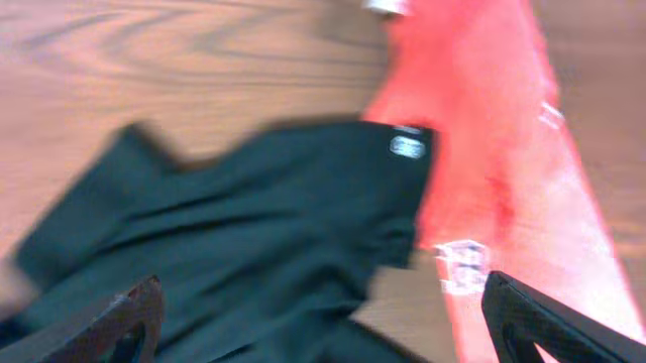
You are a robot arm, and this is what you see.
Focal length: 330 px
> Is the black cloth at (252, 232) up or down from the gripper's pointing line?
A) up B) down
B)
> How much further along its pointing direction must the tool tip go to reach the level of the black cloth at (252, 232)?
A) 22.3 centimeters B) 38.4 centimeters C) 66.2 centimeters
A)
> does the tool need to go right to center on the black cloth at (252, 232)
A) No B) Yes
A)
